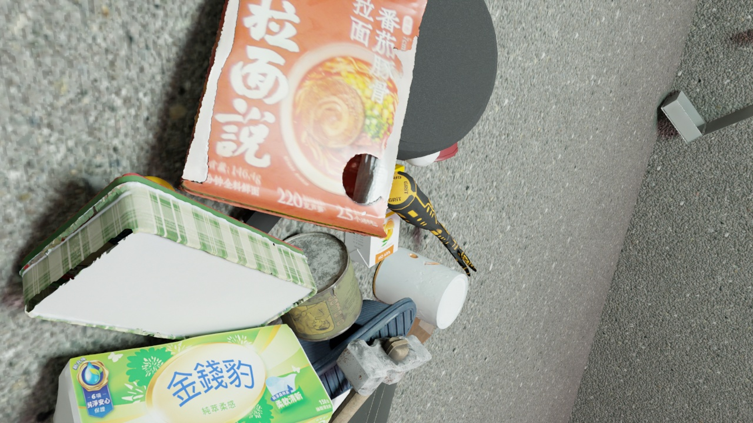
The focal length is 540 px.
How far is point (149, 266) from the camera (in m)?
0.397
